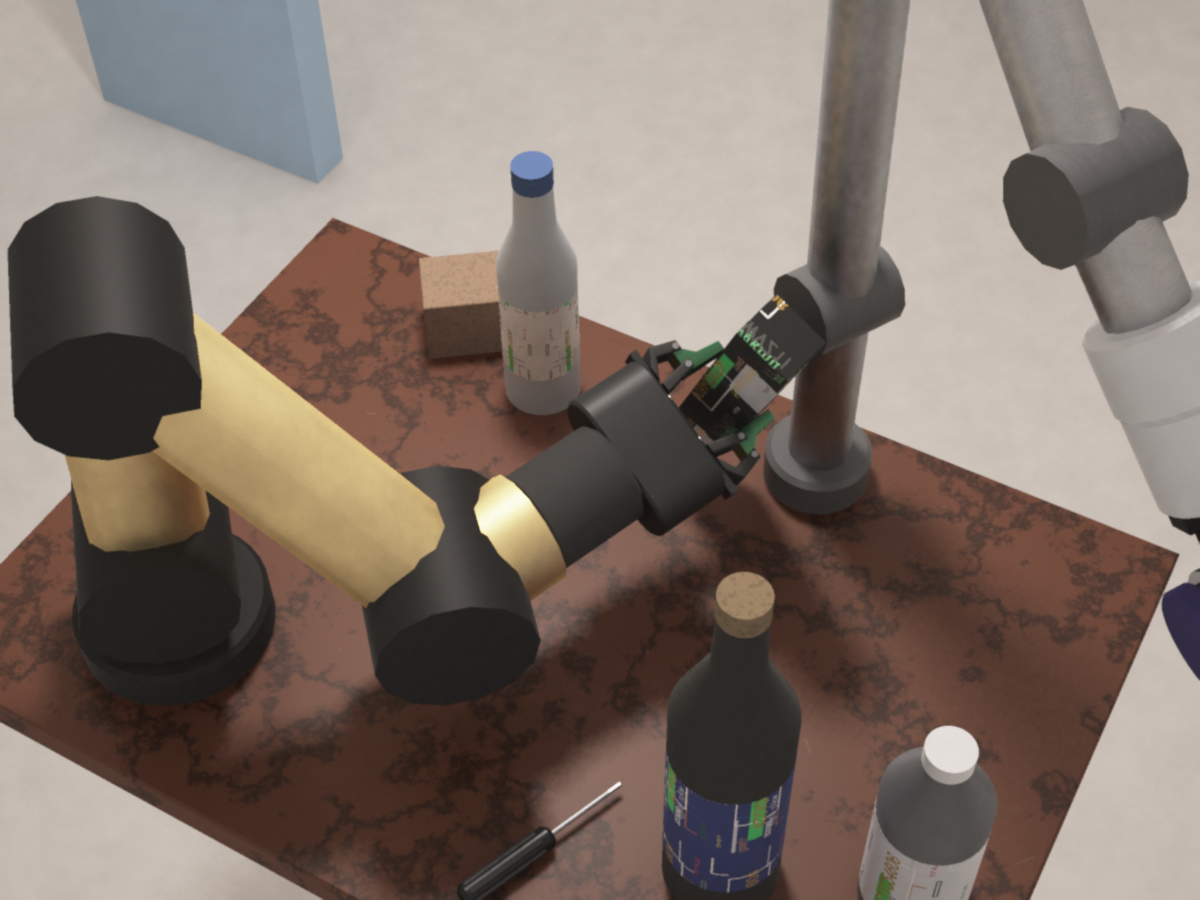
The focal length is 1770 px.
Check whether the distance from the camera to the box at (751,371) exceeds 2.1 m.
=> no
In this picture, how far from the camera is the point at (869,416), in meters?
=> 2.62
Assess if the point at (229,646) is at a larger distance from the camera than the bottle at (929,822).
=> yes
Okay, the point at (423,768) versus the point at (642,311): which one's closer to the camera?
=> point at (423,768)
